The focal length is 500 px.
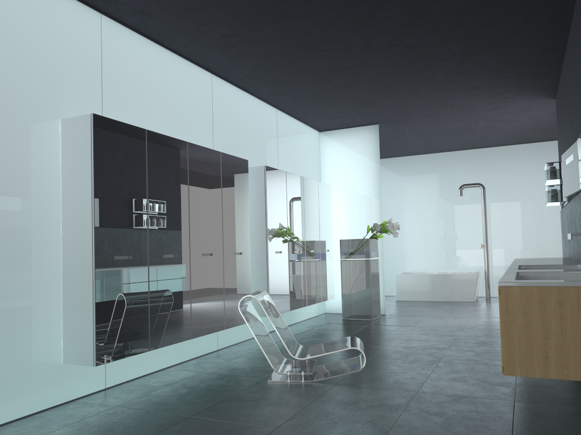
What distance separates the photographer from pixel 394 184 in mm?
13692

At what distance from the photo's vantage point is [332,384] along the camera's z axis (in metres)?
4.86

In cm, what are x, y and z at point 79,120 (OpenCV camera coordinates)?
(-188, -96, 450)

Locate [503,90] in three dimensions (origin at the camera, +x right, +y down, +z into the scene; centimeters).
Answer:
(343, -222, 811)

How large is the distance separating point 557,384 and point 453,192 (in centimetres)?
890

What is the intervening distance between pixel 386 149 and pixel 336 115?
3.70 metres

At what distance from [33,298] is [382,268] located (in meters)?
6.88

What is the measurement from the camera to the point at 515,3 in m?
5.18

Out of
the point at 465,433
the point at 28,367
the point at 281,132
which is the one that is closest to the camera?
the point at 465,433

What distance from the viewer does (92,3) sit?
16.2 ft

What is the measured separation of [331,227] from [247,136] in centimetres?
287

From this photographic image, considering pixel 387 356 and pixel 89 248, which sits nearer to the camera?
pixel 89 248

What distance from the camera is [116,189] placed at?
4.64 meters

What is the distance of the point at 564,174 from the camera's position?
6077 millimetres

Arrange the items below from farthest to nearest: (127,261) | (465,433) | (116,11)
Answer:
(116,11) → (127,261) → (465,433)

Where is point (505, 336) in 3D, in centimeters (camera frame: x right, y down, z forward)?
(128, 64, 300)

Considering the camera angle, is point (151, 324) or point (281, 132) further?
point (281, 132)

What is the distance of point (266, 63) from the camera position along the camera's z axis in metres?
6.64

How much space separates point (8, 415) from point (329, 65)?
537 cm

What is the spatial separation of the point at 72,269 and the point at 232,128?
3.56 m

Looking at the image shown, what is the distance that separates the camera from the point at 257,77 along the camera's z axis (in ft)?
23.5

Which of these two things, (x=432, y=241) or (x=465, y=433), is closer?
(x=465, y=433)

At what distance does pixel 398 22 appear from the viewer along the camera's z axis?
5531mm
